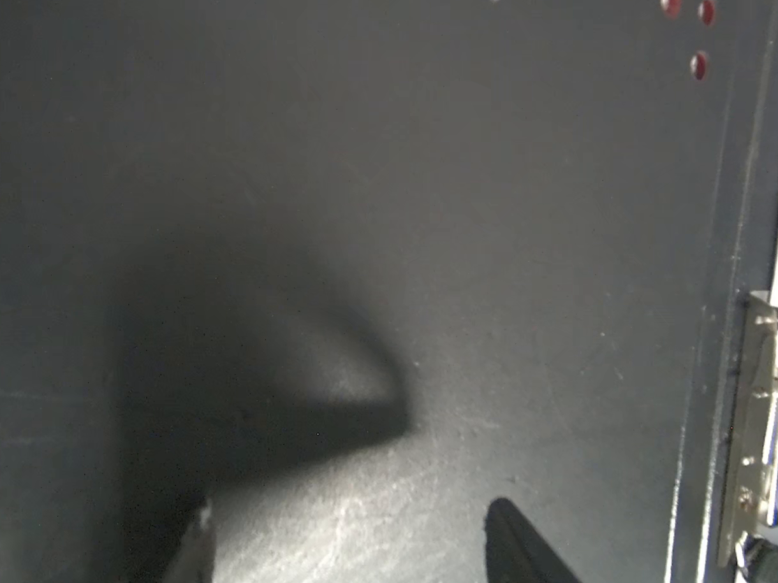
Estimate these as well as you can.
<question>Give the lateral move that would center the gripper on the metal clip at (771, 360).
A. 157 mm right
B. 157 mm left</question>
<answer>A.</answer>
<question>how far till the fingertips are even with the metal clip at (771, 360)
A. 186 mm
B. 93 mm
C. 65 mm
D. 131 mm</question>
<answer>C.</answer>
